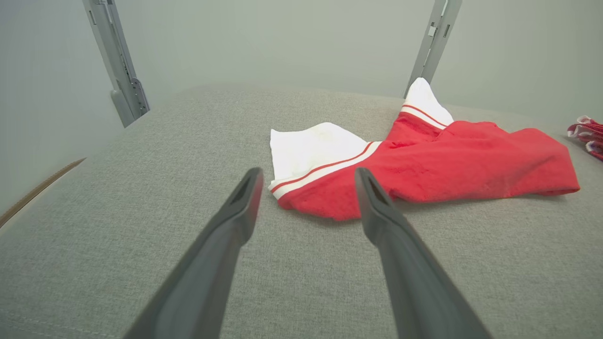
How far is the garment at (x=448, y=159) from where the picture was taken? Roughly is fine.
about 23 centimetres

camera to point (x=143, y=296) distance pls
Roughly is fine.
about 17 centimetres

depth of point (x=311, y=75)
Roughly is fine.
about 79 centimetres

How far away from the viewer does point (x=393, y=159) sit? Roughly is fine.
about 24 centimetres

